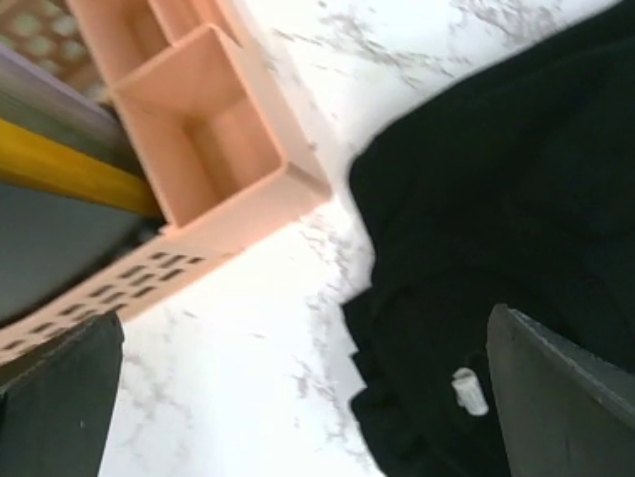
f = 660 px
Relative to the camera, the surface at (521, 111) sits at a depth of 30.2 centimeters.
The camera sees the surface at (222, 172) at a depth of 40.0 centimeters.
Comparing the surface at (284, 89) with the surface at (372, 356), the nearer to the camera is the surface at (372, 356).
